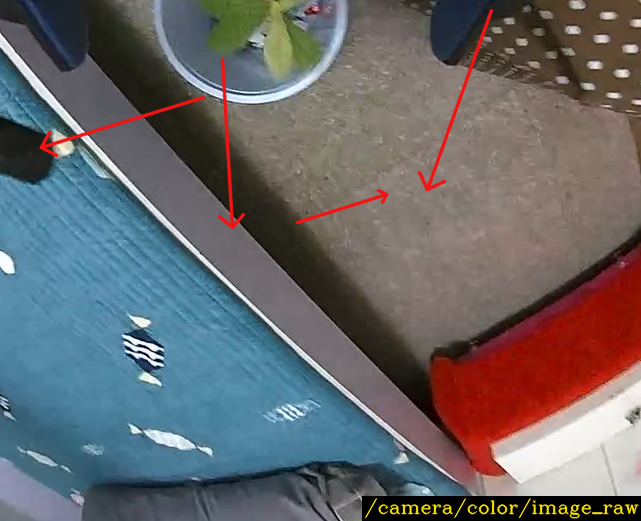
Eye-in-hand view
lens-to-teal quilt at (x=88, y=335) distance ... 58 cm
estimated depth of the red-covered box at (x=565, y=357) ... 93 cm
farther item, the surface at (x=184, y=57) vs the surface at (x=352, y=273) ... the surface at (x=352, y=273)
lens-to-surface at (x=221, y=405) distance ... 68 cm
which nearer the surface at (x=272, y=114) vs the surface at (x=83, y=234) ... the surface at (x=83, y=234)
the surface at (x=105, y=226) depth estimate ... 46 cm
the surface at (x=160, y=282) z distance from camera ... 51 cm
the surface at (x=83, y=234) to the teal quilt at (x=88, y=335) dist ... 20 cm
